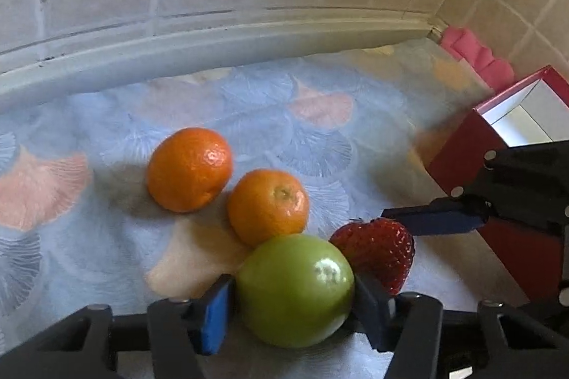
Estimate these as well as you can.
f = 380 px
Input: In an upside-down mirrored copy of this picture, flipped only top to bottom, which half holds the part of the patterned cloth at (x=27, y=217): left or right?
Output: left
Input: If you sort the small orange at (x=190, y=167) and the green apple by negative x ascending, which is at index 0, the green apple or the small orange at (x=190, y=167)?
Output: the green apple
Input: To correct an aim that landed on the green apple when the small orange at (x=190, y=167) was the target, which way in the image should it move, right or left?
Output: left
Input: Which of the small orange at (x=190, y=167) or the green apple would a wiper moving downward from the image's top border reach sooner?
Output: the small orange
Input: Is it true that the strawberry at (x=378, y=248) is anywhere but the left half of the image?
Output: yes
